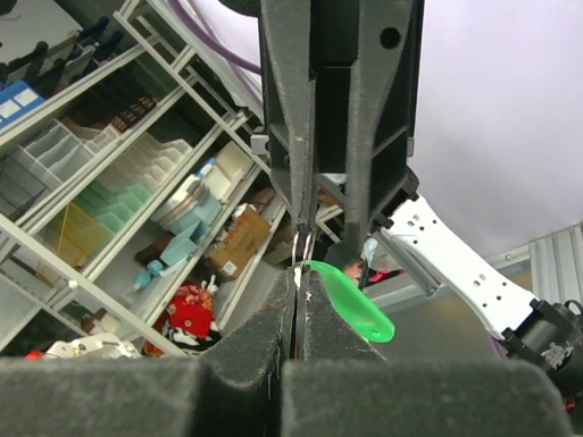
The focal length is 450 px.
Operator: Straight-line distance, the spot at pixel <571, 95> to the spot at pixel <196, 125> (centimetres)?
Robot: Close to 248.5 cm.
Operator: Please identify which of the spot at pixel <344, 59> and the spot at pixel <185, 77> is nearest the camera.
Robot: The spot at pixel <344, 59>, it seems.
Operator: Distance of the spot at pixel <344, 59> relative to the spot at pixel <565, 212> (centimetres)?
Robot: It's about 69.6 cm.
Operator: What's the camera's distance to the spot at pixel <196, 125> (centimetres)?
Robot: 284.3 cm from the camera.
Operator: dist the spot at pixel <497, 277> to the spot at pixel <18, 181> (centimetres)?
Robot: Around 208.5 cm.
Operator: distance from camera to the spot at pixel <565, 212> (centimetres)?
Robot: 72.4 cm from the camera.
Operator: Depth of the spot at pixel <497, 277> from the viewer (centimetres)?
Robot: 51.5 cm or so.
